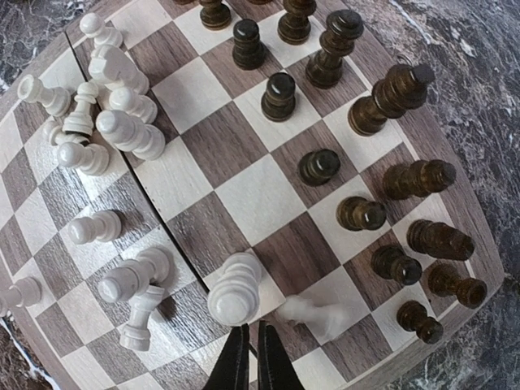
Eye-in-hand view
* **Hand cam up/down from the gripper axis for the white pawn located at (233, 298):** Up
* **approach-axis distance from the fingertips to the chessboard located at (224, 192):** 5.0 cm
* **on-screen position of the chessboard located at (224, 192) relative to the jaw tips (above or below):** Above
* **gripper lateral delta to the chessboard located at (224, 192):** Left: 1.3 cm
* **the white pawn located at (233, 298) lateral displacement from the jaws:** Left: 0.6 cm
